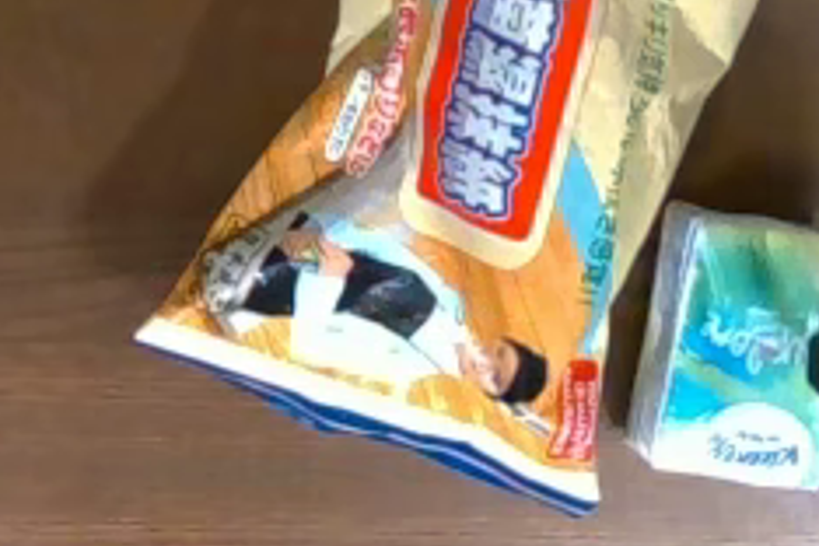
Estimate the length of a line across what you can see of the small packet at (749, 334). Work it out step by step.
True size ≈ 7.3 cm
Edge pixels: (724, 476), (769, 221)
Size in the image = sqrt((769 - 724)^2 + (476 - 221)^2) = 259 px
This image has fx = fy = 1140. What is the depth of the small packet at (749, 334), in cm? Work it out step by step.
Depth = focal length * true size / size in the image = 1140 * 7.3 / 259 = 32.1 cm
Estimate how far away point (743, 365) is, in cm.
31.8
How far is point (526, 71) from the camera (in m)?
0.303
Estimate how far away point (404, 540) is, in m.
0.345
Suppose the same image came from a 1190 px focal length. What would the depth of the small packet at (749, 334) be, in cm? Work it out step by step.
Depth = focal length * true size / size in the image = 1190 * 7.3 / 259 = 33.5 cm
